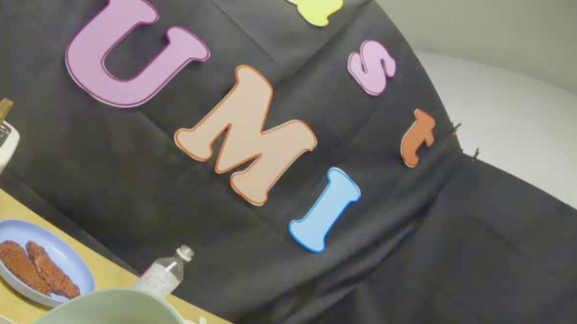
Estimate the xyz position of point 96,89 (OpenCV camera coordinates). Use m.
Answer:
(-0.439, -0.220, 0.649)

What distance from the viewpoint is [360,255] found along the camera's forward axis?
1185 millimetres

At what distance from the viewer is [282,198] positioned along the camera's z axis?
3.154ft

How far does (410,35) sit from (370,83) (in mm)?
2216

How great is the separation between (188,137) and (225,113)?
12.7cm

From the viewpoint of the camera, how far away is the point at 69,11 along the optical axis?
579 mm

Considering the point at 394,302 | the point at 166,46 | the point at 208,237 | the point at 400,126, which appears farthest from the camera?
the point at 400,126

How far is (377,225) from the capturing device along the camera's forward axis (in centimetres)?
118.6

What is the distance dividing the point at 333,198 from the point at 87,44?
0.906 meters

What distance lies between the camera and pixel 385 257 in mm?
1266

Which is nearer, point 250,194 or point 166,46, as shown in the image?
point 166,46

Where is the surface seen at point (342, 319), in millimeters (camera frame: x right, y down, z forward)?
(252, 682, 1100)

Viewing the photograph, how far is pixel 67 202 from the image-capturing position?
631 mm

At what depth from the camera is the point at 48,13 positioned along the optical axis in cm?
54.8

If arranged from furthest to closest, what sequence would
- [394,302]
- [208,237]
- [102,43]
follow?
[394,302] > [208,237] > [102,43]

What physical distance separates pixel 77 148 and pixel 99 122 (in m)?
0.092

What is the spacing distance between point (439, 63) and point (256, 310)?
9.039 ft

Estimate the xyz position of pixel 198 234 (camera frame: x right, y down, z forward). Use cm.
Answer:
(-24.3, 22.4, 82.2)

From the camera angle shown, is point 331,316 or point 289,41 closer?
point 289,41

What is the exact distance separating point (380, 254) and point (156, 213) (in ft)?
3.003

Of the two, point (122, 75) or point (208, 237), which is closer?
point (122, 75)

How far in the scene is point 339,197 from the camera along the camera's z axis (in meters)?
1.088

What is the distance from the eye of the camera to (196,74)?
779 mm
